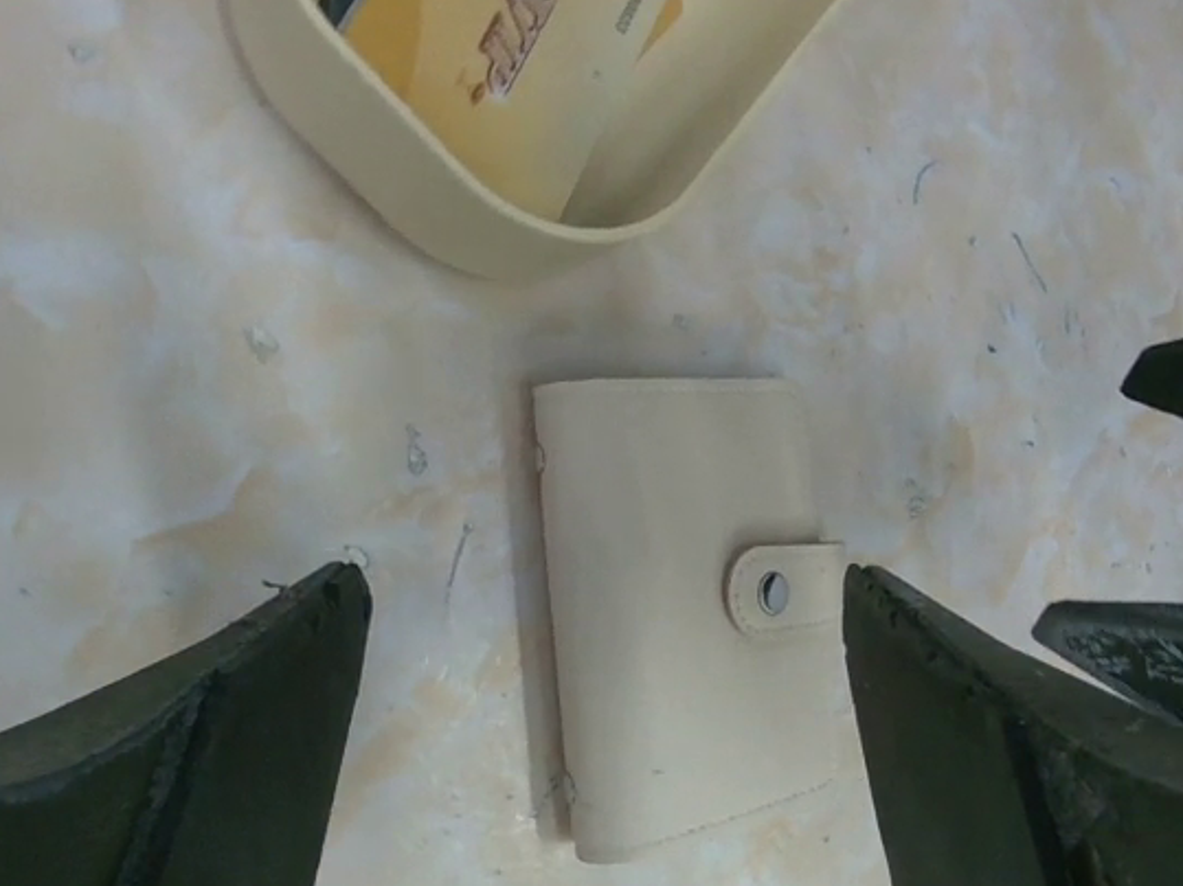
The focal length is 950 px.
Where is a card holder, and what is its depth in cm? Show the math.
Pixel: (692, 560)
Opposite edges: (680, 379), (718, 823)
Apparent size = sqrt((718 - 680)^2 + (823 - 379)^2) = 446 px
Physical size: about 10.1 cm
Depth = focal length * physical size / apparent size = 950 * 10.1 / 446 = 21.5 cm
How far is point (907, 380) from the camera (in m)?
0.282
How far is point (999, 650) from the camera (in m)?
0.111
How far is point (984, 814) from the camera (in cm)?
9.3
